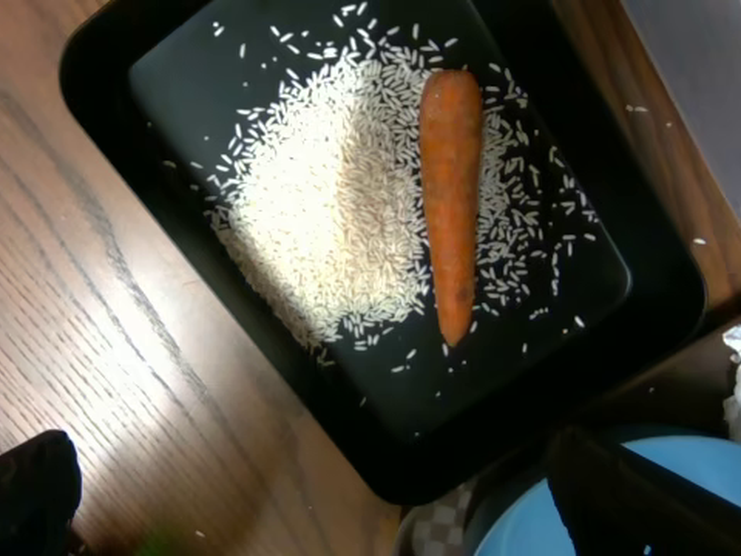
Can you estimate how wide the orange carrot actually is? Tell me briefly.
Close to 2.4 cm.
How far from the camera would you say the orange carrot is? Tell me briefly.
Roughly 21.8 cm.
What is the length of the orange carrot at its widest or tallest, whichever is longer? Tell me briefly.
About 13.5 cm.
